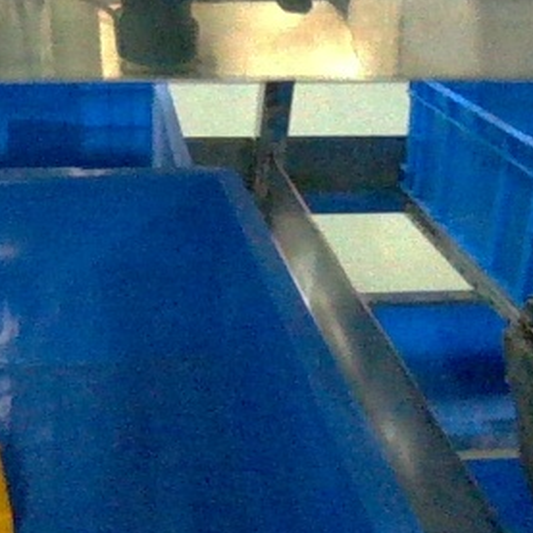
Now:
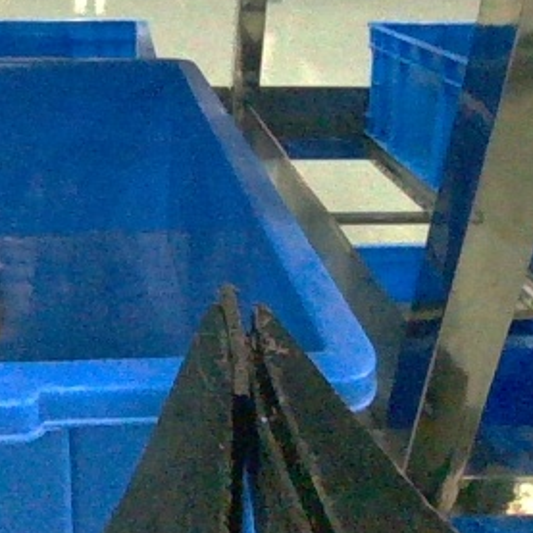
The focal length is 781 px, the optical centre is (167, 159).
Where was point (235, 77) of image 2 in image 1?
[261, 128]
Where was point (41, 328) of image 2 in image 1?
[68, 521]
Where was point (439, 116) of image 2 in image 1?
[500, 192]
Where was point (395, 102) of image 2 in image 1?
[441, 163]
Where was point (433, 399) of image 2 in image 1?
out of view
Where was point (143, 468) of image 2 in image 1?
on the gripper
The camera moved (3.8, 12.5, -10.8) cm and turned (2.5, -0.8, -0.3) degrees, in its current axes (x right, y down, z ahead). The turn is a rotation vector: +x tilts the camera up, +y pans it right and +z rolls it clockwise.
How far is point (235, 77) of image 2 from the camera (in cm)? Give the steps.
In image 1: (261, 128)
Lens distortion: small
Corrected for the turn = (261, 128) rotated by (-2.5, 0.8, 0.3) degrees = (272, 163)
Shift in y = 163 − 77 = 86 px
Pixels from centre = 163 − 159 = 4 px
Depth = (focal length × move down − pixels from centre × move ahead) ÷ shift = (781 × 12.5 − 4 × (-10.8)) ÷ 86 = (9762.5 − (-43.2)) ÷ 86 = 9805.7 ÷ 86 = 114.0 cm
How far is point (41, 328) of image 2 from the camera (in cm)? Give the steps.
In image 1: (68, 521)
Lens distortion: small
Corrected for the turn = (68, 521) rotated by (-2.5, 0.8, 0.3) degrees = (75, 562)
Shift in y = 562 − 328 = 234 px
Pixels from centre = 562 − 159 = 403 px
Depth = (focal length × move down − pixels from centre × move ahead) ÷ shift = (781 × 12.5 − 403 × (-10.8)) ÷ 234 = (9762.5 − (-4352.4)) ÷ 234 = 14114.9 ÷ 234 = 60.3 cm
